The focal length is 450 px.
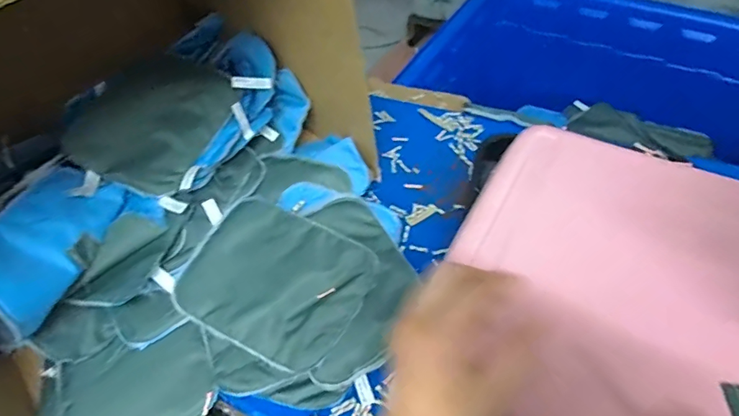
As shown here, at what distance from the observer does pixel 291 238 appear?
580mm

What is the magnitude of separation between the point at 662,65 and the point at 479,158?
116.7 centimetres

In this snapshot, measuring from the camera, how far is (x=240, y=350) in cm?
52.6

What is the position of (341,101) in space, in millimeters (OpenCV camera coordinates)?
(-41, -153, 650)

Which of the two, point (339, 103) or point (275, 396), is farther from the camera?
point (339, 103)

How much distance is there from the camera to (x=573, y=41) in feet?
4.686

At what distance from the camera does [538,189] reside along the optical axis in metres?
0.494

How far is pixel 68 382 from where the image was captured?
528 mm

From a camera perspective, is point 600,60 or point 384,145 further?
point 600,60

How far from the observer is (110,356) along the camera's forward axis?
0.541 meters

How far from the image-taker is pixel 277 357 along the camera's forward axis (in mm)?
517

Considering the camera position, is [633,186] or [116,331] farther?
[116,331]

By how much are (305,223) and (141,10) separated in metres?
0.436

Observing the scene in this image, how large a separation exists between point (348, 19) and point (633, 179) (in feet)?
1.187

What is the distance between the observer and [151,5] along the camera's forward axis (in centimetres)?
70.1

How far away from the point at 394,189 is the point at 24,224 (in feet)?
1.540

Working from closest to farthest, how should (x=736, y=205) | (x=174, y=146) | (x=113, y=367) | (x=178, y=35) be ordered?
(x=736, y=205)
(x=113, y=367)
(x=174, y=146)
(x=178, y=35)

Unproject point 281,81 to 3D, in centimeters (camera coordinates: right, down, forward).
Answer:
(-13.6, -19.4, 69.3)

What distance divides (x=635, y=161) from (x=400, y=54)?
180.9 cm

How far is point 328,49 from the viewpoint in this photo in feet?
1.939

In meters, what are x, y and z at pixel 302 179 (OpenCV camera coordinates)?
(-0.097, -0.041, 0.657)

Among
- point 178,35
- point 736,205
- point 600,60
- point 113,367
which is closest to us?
point 736,205

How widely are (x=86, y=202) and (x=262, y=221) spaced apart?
0.731ft
